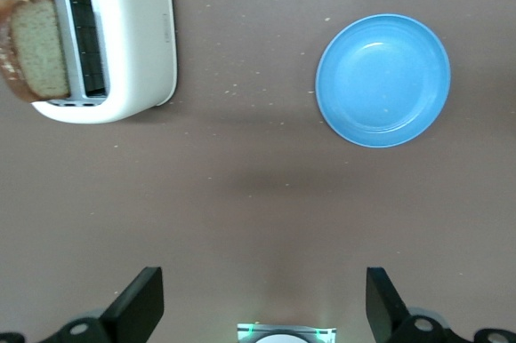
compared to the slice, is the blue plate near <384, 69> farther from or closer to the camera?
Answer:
Farther.
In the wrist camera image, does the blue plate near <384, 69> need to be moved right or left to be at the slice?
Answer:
Left.
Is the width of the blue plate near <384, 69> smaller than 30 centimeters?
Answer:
Yep.
